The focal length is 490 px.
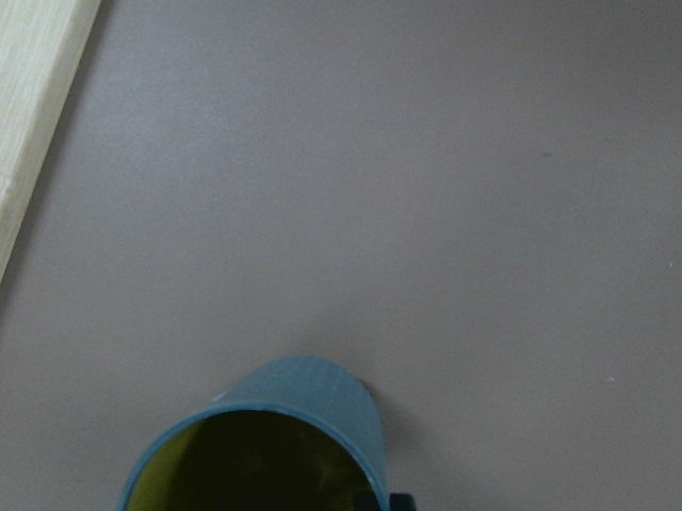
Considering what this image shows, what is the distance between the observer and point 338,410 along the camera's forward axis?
17.8 cm

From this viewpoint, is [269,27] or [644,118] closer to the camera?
[644,118]

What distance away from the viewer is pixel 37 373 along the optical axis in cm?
27.2

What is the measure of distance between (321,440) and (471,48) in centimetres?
21.7

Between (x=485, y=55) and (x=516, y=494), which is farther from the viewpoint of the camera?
(x=485, y=55)

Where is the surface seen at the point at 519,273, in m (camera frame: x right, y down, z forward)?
(0.088, 0.010, 0.246)

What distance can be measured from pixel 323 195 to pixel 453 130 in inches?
2.99

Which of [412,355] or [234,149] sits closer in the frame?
[412,355]

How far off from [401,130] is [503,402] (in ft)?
0.484

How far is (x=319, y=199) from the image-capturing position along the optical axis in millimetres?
262

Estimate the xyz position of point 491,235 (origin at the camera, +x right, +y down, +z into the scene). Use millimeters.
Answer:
(76, -9, 249)

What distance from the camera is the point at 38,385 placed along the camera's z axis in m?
0.271

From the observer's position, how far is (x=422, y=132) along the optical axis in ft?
0.850

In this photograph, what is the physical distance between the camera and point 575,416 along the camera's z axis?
0.772 ft

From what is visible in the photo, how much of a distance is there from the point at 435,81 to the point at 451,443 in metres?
0.186

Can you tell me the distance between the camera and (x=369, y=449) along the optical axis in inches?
6.33

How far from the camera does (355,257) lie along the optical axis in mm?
257

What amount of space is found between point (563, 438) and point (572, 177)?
0.128 m

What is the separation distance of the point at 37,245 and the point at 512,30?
286 mm

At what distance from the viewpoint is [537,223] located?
0.247 metres

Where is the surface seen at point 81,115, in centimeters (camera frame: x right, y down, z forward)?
(-15.1, -8.0, 28.5)
